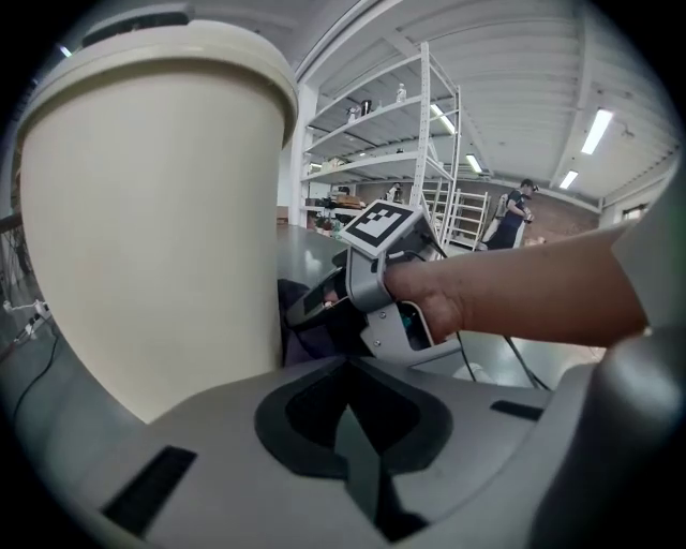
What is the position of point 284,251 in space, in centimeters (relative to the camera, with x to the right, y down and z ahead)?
(-43.3, -17.5, 111.2)

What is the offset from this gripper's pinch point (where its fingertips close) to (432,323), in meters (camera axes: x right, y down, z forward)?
(0.058, -0.017, 0.002)

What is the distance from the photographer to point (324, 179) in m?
2.00

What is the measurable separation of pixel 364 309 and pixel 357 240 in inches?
2.42

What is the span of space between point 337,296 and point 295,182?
2.57m

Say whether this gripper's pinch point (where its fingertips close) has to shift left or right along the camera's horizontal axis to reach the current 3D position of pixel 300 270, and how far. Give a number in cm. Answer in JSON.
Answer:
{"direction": "left", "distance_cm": 24.0}

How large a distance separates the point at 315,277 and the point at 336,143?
1.81 metres

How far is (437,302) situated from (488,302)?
3.9cm

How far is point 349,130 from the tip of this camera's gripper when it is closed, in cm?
188.1

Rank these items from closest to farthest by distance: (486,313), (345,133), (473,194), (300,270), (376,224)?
(486,313) → (376,224) → (300,270) → (345,133) → (473,194)

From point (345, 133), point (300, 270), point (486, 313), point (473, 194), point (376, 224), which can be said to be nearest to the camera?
point (486, 313)

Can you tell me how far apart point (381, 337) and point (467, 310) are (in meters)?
0.07

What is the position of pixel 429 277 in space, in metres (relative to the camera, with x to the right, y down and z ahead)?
(0.066, 0.001, 0.119)

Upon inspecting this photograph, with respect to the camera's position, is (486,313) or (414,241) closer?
(486,313)

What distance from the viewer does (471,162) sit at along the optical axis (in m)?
3.02

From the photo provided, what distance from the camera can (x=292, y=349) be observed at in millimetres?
165

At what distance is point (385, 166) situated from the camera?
1144 mm

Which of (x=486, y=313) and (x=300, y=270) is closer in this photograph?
(x=486, y=313)

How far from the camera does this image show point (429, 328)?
113mm

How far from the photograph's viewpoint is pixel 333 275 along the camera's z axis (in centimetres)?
15.9

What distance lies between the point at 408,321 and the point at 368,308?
0.03 meters

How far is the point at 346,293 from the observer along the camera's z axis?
0.15 meters

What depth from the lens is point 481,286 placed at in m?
0.10

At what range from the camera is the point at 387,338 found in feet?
0.37

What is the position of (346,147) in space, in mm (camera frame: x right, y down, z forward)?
(22, -1653, 1761)

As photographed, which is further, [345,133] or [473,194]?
[473,194]
